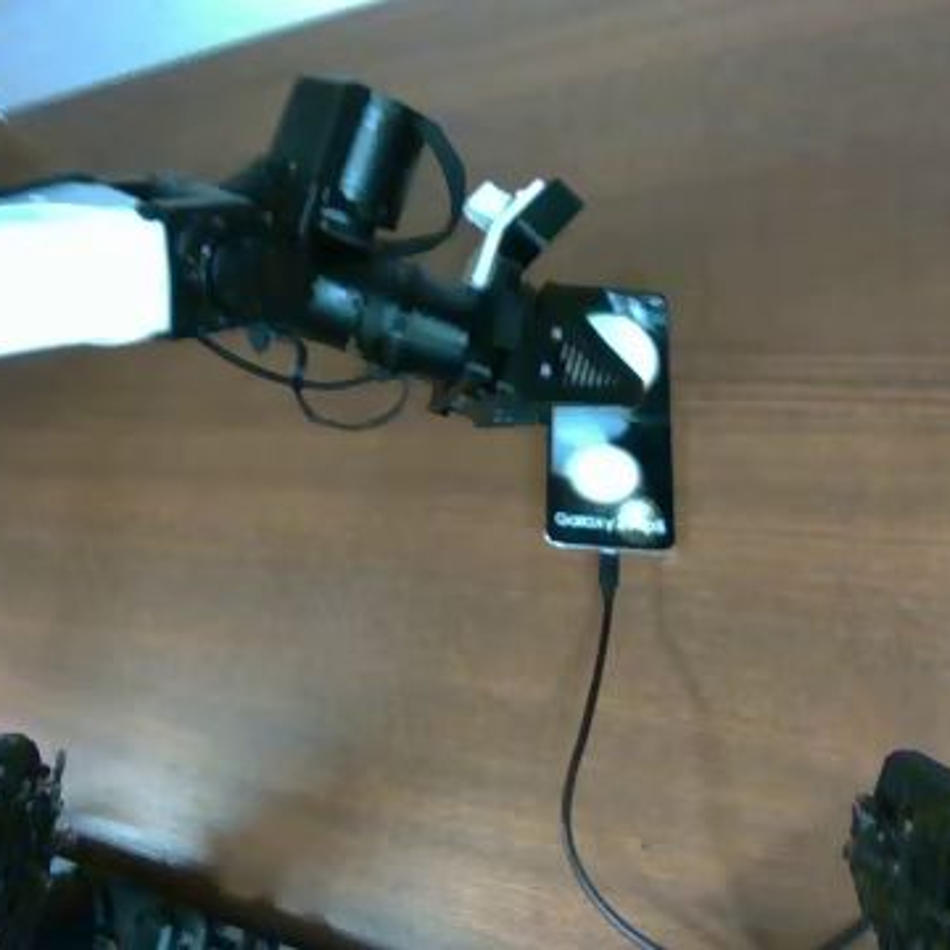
Robot, how far forward along the tool axis is the phone from your fingertips?
Answer: 14.9 in
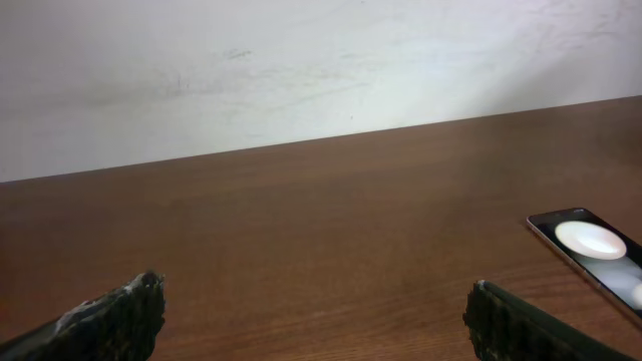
Robot, how far forward along the tool axis is the phone from your fingertips?
Answer: 7.1 in
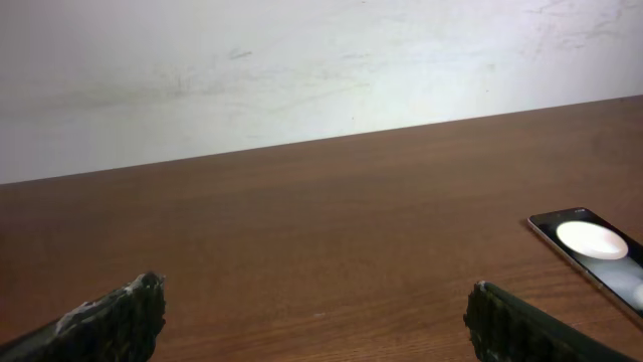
Robot, how far forward along the tool axis is the phone from your fingertips?
Answer: 7.2 in
